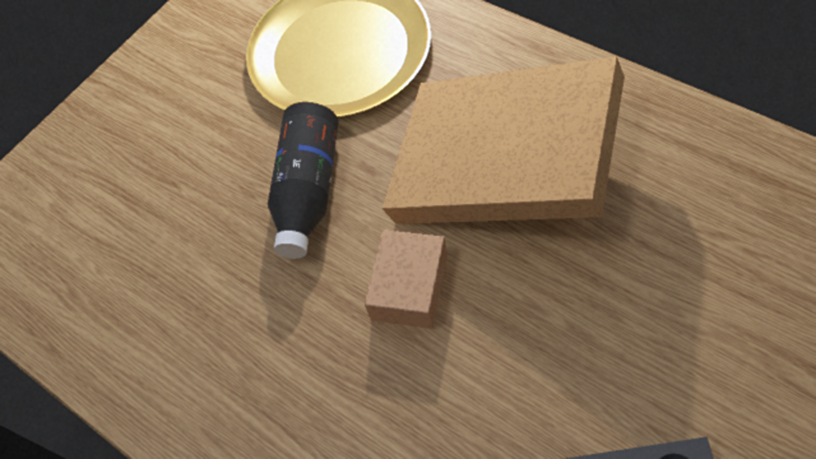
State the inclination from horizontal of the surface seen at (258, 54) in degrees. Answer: 26
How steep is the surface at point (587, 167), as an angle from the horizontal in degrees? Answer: 20
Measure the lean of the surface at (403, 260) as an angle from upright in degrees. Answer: 90
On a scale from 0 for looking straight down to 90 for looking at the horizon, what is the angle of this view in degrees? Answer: 31
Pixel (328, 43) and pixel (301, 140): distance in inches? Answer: 7
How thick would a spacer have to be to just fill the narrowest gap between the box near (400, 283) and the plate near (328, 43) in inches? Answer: 6
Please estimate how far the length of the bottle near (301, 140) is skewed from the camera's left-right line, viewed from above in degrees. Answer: 86
